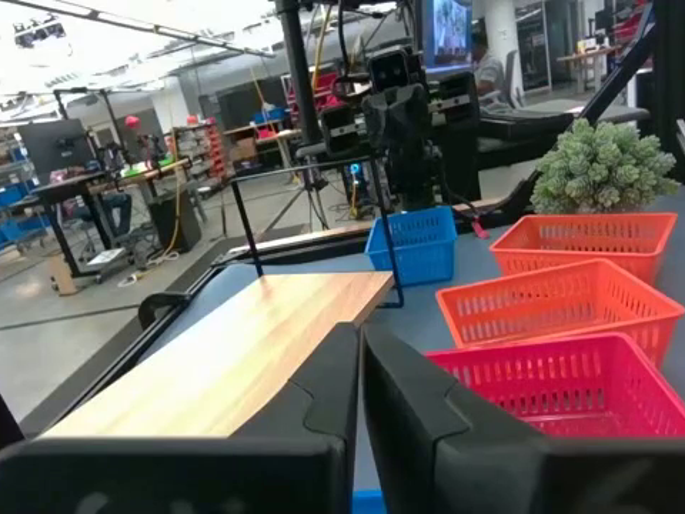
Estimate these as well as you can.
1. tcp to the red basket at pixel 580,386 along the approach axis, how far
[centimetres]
19 centimetres.
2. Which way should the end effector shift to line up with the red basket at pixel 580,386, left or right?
Right.
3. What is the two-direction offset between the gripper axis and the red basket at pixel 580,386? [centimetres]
Right: 18 centimetres; down: 15 centimetres.
